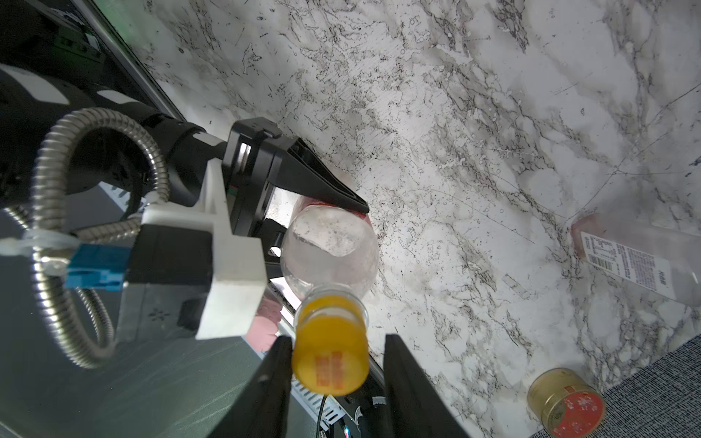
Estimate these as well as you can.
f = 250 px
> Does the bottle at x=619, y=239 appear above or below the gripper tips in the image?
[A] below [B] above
B
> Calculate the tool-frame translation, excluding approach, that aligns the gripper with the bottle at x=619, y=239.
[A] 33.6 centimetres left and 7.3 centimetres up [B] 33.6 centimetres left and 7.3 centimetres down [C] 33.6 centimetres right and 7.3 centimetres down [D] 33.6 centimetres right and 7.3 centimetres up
C
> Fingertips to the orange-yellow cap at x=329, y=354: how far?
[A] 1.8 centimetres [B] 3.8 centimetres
A
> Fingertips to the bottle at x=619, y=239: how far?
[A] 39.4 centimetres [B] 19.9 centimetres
A
